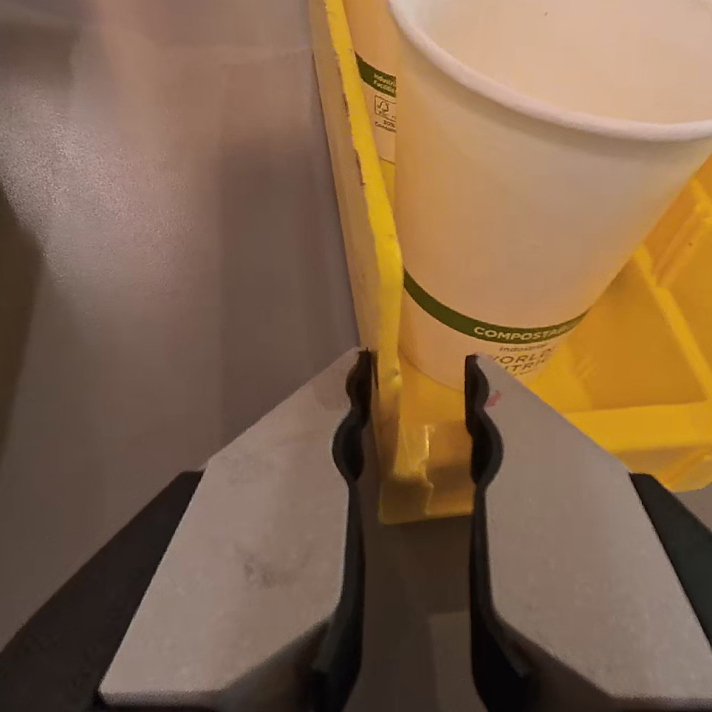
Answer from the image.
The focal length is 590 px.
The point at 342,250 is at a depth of 24.7 cm.
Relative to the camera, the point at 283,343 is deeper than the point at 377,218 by 10.4 cm.
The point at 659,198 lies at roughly 12.2 cm from the camera.
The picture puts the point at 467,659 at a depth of 15.2 cm.
